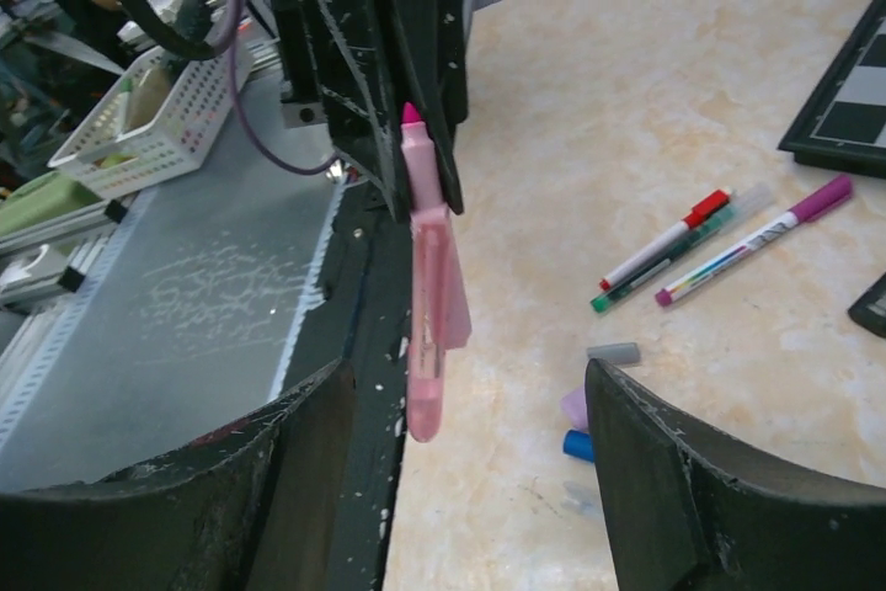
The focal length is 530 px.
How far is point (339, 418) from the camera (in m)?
0.129
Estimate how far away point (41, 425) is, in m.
0.534
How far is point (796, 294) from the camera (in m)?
0.313
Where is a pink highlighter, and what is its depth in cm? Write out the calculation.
Location: (439, 296)
Edge pixels: (434, 152), (439, 424)
Size in pixels = √((439 - 434)² + (424 - 152)²) = 272 px
Real size ≈ 9.5 cm
Depth = focal length · real size / size in pixels = 530 · 9.5 / 272 = 18.5 cm
